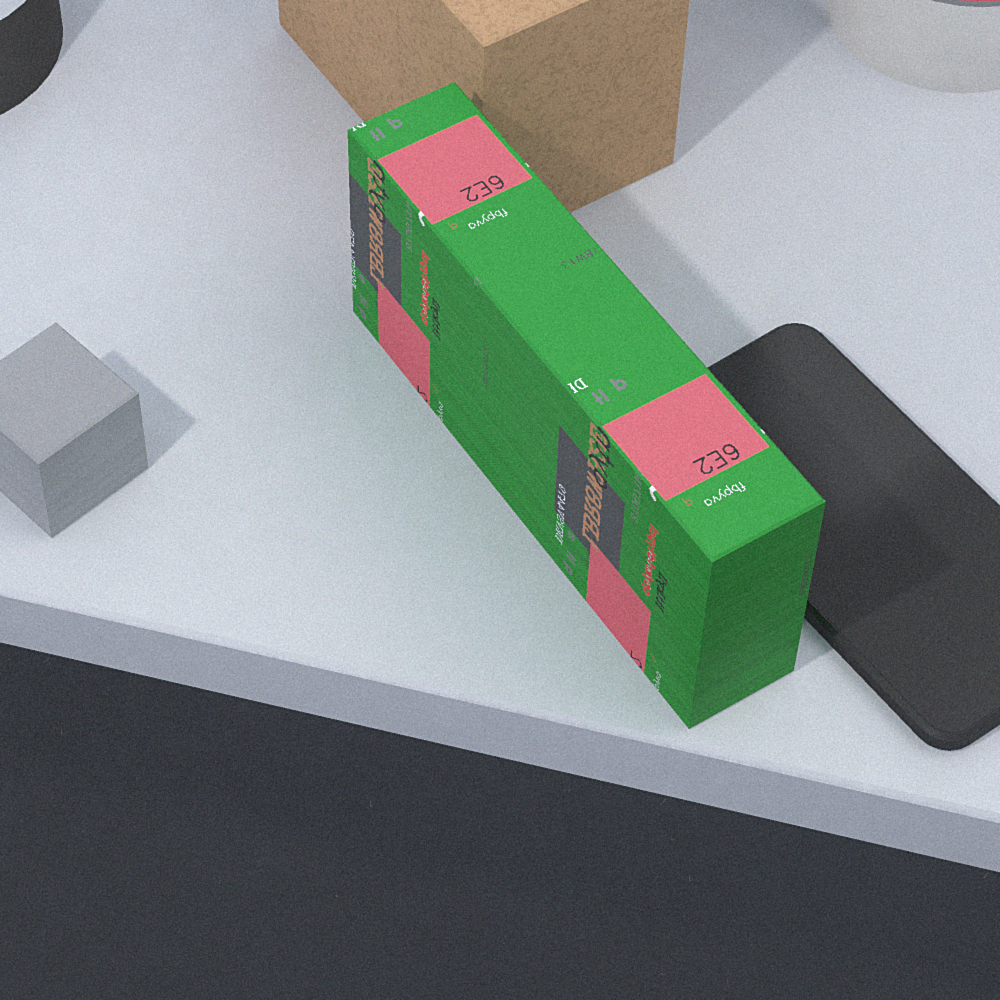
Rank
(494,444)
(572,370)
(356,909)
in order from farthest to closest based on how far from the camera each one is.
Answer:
(356,909) → (494,444) → (572,370)

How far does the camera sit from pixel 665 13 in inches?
35.02

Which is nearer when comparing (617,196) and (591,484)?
(591,484)

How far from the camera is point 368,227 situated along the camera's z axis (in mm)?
864

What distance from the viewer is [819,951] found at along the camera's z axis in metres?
1.516

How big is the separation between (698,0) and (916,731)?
1.001 ft

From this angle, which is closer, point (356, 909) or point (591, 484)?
point (591, 484)

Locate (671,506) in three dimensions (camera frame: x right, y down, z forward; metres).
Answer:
(0.046, 0.002, 0.762)

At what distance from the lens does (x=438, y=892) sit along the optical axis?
1.532m

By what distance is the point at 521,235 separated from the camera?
819 mm

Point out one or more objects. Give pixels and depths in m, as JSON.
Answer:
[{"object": "block", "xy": [65, 430], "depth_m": 0.832}, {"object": "box", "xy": [581, 405], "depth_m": 0.783}]

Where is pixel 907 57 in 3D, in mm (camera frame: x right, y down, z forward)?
(138, -149, 967)

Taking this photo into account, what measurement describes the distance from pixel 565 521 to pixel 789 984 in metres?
0.730

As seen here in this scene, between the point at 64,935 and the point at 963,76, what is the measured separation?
0.765 meters

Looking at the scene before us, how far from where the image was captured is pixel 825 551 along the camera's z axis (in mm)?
848

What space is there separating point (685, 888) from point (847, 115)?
2.176 ft

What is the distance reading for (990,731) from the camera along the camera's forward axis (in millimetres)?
822

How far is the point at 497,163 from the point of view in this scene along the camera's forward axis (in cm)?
83.5
